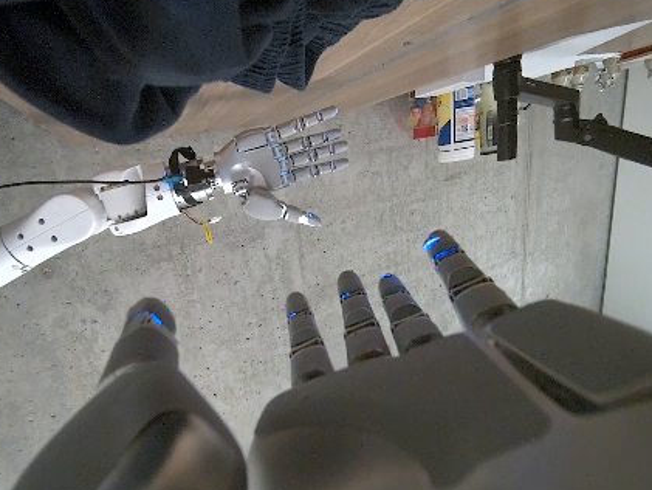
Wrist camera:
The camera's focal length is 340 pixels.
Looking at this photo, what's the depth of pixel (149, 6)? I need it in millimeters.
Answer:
I'd say 84 mm.
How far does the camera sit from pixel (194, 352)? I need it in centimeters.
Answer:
That's 98.7 cm.
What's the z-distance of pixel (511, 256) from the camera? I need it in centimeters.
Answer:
Its depth is about 166.3 cm.
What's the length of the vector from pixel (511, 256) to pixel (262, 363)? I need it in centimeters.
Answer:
I'd say 124.3 cm.
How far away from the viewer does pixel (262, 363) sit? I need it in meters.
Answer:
Maybe 1.101 m.
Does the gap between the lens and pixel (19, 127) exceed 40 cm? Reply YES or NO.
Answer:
YES
